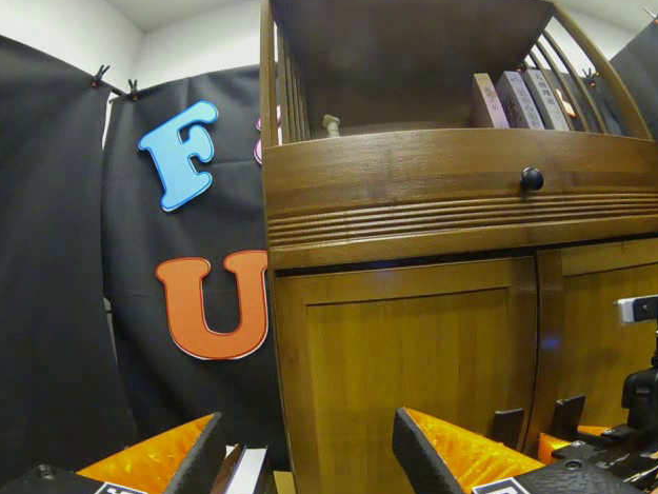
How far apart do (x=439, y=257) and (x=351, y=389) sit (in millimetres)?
170

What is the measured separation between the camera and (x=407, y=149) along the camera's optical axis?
0.327 m

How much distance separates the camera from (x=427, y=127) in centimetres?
73.1

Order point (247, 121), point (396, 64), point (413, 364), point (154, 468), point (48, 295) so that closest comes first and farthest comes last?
point (154, 468) → point (413, 364) → point (48, 295) → point (396, 64) → point (247, 121)

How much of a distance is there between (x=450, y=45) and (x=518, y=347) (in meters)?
0.711

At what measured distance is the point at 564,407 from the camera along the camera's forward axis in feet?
0.912

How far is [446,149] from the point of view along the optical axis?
0.323 meters

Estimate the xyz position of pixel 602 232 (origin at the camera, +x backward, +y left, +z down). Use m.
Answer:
(-0.295, -0.317, -0.026)

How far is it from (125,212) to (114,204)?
48 mm

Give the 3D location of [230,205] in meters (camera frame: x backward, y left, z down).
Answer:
(-0.793, 0.241, -0.116)

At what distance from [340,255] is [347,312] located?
61mm

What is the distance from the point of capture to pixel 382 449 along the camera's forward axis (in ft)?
0.984

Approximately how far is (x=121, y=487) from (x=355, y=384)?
27.1cm

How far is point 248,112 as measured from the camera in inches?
33.71

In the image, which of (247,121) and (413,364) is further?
(247,121)

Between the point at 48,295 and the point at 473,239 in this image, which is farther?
the point at 48,295

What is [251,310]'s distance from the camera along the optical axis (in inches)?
29.17

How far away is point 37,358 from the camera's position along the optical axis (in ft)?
1.535

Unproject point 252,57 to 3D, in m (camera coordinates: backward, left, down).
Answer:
(-1.301, 0.340, -1.002)

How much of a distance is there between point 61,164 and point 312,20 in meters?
0.695

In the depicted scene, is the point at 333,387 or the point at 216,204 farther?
the point at 216,204

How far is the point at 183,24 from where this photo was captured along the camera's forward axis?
1.412m

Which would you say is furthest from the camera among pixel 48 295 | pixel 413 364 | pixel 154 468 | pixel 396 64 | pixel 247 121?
pixel 247 121
